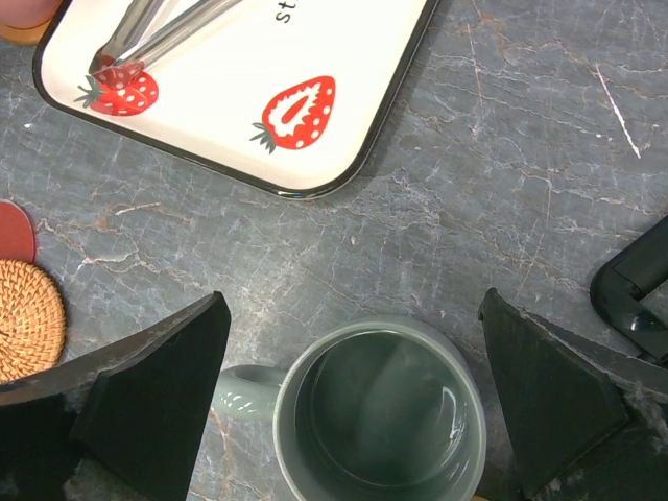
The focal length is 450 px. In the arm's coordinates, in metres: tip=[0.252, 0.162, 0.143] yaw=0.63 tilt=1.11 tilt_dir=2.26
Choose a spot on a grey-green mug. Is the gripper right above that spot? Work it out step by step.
Grey-green mug: at (384, 412)
Going straight down, the gripper lands at: (369, 314)
Offset right in the image ≈ 0.001 m
Offset up in the image ≈ -0.051 m
Image right, in the arm's axes = (cos(yaw), sin(yaw)) = (cos(0.63), sin(0.63)) = (0.808, 0.589)
Image up, in the arm's axes = (-sin(yaw), cos(yaw)) = (-0.589, 0.808)
Move = offset right × image right + offset up × image up = 0.001 × (0.808, 0.589) + (-0.051) × (-0.589, 0.808) = (0.031, -0.041) m
Goal = tip + move = (0.252, 0.162) + (0.031, -0.041) = (0.283, 0.121) m
Length of the move = √(0.031² + (-0.041)²) = 0.051 m
Lined up (within 0.02 m)? 0.051 ≥ 0.02, so no
